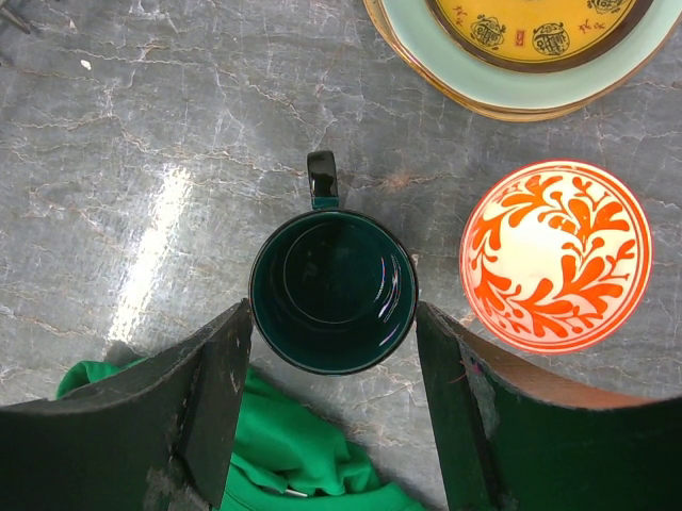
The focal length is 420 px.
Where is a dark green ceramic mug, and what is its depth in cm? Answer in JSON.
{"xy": [333, 287], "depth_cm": 29.4}
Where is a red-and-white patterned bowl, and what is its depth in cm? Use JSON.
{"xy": [555, 250], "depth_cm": 28.5}
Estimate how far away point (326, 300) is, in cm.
29.6
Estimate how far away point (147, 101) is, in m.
0.289
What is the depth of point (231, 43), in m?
0.286
